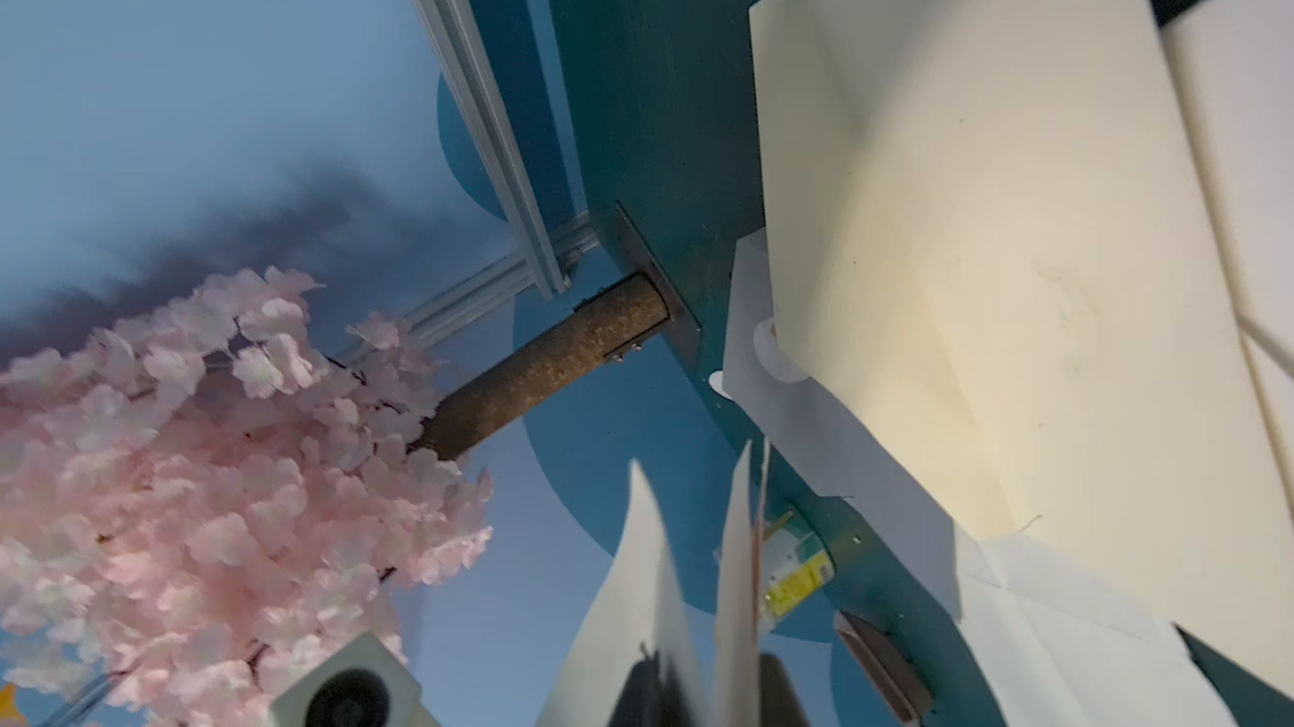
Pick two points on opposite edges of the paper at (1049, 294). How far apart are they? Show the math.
Actual span ~ 13.7 cm
Opposite edges: (800, 364), (1216, 249)
Span in pixels = sqrt((1216 - 800)**2 + (364 - 249)**2) = 432 px
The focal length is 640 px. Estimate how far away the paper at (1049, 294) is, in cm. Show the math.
Distance from the camera = focal length * actual span / span in pixels = 640 * 13.7 / 432 = 20.3 cm
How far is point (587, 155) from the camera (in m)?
0.623
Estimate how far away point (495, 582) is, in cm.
75.1
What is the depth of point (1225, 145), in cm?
12.3
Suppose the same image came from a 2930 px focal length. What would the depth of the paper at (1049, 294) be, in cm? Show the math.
Distance from the camera = focal length * actual span / span in pixels = 2930 * 13.7 / 432 = 92.9 cm
